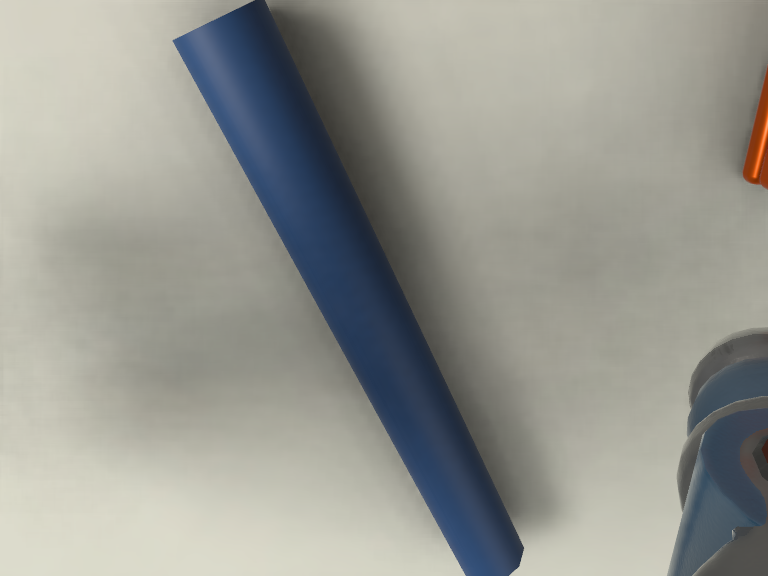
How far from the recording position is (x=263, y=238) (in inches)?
4.99

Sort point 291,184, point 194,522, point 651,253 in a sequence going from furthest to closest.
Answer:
point 194,522, point 651,253, point 291,184

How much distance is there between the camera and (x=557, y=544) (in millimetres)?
169

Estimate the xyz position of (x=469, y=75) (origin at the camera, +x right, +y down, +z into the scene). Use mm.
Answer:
(15, -37, 116)

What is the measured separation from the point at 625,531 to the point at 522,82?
0.118 metres

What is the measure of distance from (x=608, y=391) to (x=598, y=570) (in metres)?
0.058

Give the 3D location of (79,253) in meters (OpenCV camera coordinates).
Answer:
(-0.058, -0.007, 0.126)

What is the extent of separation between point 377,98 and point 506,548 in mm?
102

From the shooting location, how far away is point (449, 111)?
118 mm

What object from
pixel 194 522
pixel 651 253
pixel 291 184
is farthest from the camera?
pixel 194 522

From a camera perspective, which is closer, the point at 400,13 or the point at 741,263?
the point at 400,13

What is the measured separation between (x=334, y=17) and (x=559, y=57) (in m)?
0.040

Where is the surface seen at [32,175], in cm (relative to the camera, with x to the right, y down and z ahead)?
(-6.3, -2.0, 11.9)

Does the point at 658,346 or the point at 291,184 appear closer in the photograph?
the point at 291,184

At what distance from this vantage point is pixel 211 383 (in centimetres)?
14.1

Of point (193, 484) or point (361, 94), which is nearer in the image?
point (361, 94)

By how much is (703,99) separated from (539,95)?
0.101ft

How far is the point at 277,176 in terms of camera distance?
10.6 cm

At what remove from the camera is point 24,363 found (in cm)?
13.5

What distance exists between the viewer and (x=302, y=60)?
113 millimetres

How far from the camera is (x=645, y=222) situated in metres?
0.131

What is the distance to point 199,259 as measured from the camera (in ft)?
0.420
